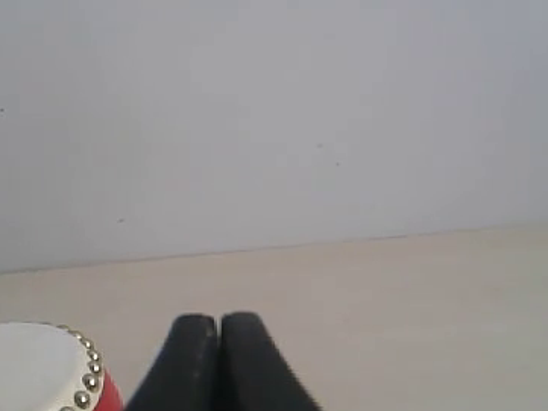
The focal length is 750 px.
How far do you reckon the point at (433, 375) is from the point at (295, 355)? Give it in inches.
Answer:
3.7 inches.
Is the point at (295, 355) nearer the camera than the point at (155, 191), or is it the reverse?
Answer:
The point at (295, 355).
please estimate depth for the point at (433, 375)
Give it in inches.
Answer:
20.2 inches.
